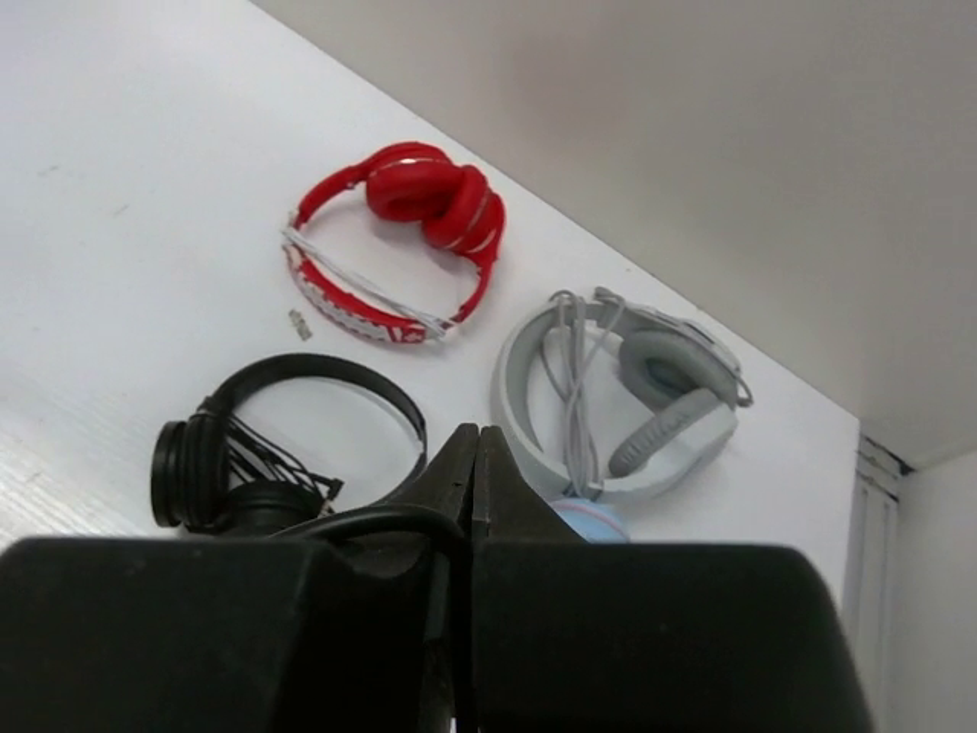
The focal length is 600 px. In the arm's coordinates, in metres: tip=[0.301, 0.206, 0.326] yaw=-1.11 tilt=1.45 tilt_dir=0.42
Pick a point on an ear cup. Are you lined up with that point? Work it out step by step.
Ear cup: at (690, 408)
Going straight down, the gripper lands at: (343, 631)
Offset right in the picture ≈ 0.241 m
Offset up in the picture ≈ 0.168 m
Picture right, in the arm's axes = (cos(yaw), sin(yaw)) = (cos(-1.11), sin(-1.11)) = (0.445, -0.896)
Picture up, in the arm's axes = (-sin(yaw), cos(yaw)) = (0.896, 0.445)
Move = offset right × picture right + offset up × picture up = 0.241 × (0.445, -0.896) + 0.168 × (0.896, 0.445) = (0.258, -0.141) m
New position = tip + move = (0.301, 0.206) + (0.258, -0.141) = (0.559, 0.065) m
Distance to move = √(0.258² + (-0.141)²) = 0.294 m
Lined up (within 0.02 m)? 0.294 ≥ 0.02, so no
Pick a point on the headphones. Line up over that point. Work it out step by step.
Headphones: at (415, 184)
Going straight down, the gripper lands at: (343, 631)
Offset right in the picture ≈ 0.001 m
Offset up in the picture ≈ 0.349 m
Picture right, in the arm's axes = (cos(yaw), sin(yaw)) = (cos(-1.11), sin(-1.11)) = (0.445, -0.896)
Picture up, in the arm's axes = (-sin(yaw), cos(yaw)) = (0.896, 0.445)
Move = offset right × picture right + offset up × picture up = 0.001 × (0.445, -0.896) + 0.349 × (0.896, 0.445) = (0.313, 0.154) m
New position = tip + move = (0.301, 0.206) + (0.313, 0.154) = (0.614, 0.360) m
Distance to move = √(0.313² + 0.154²) = 0.349 m
Lined up to begin with (within 0.02 m)? 0.349 ≥ 0.02, so no
